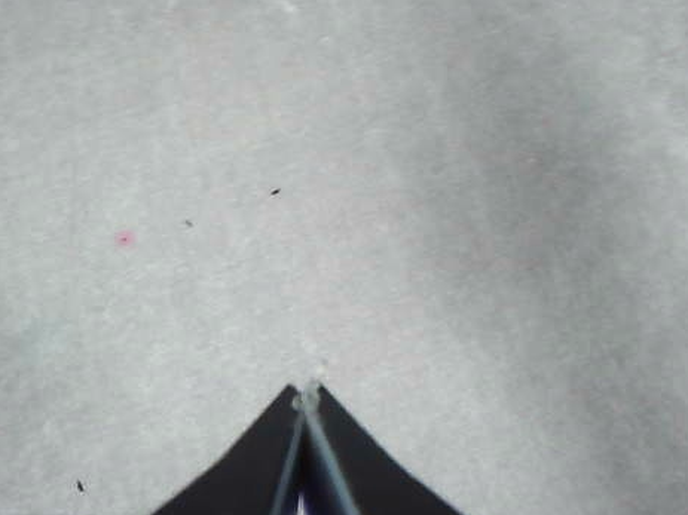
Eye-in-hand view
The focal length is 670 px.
Prompt: I wonder if the surface at (55, 64) is further away from the camera than the surface at (532, 319). (yes/no)
Response: yes

Prompt: Estimate the distance from the camera to the surface at (601, 31). Give it in cm. A rough figure will do.
Response: 40 centimeters

Prompt: Tell me the distance between the camera and the surface at (430, 144). Give it in cm. A rough figure will do.
Response: 38 centimeters

Prompt: How far away does the surface at (260, 337) sit from the point where this was shot (cm)? A rough figure will do.
Response: 35 centimeters

Prompt: How far does the surface at (393, 263) lie from the point of view of this shot (cm)? A rough figure will do.
Response: 36 centimeters

Prompt: Judge whether the surface at (638, 223) lies more than 20 centimeters away from the camera. (yes/no)
Response: yes

